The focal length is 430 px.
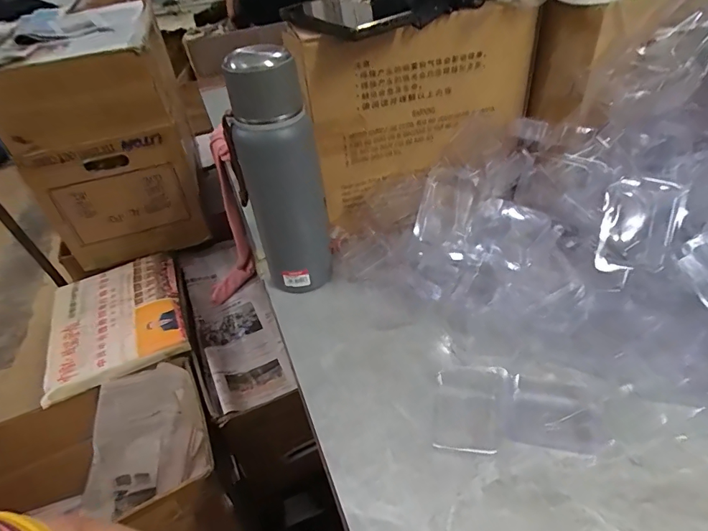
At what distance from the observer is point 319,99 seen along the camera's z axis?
1.635 feet

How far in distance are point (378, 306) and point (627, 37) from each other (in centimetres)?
40.5

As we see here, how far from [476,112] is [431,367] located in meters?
0.324

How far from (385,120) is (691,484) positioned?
0.463 meters

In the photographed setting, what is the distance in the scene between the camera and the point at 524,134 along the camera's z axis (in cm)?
49.9

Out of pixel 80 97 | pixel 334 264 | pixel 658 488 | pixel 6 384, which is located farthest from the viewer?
pixel 6 384

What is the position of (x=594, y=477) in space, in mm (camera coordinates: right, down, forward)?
(201, 177, 357)

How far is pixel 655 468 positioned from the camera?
36.1 centimetres

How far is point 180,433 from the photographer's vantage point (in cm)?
102.2

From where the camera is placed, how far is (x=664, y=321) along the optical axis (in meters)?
0.433

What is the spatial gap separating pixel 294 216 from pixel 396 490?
0.342 metres

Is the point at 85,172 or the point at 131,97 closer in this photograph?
the point at 131,97

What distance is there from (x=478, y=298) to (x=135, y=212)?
3.132ft

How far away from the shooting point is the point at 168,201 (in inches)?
43.31

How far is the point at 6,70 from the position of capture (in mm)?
814

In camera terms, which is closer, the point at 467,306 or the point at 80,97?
the point at 467,306

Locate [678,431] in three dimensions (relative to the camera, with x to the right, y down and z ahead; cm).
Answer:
(29.0, 14.9, 38.3)

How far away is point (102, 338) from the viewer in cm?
91.7

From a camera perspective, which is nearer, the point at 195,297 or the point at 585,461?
the point at 585,461

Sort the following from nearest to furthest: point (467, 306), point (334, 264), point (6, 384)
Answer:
point (467, 306) → point (334, 264) → point (6, 384)

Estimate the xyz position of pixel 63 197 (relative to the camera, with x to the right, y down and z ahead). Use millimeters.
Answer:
(-669, -156, 987)

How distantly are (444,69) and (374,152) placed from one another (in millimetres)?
125

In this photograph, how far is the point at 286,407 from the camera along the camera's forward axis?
85.1 cm
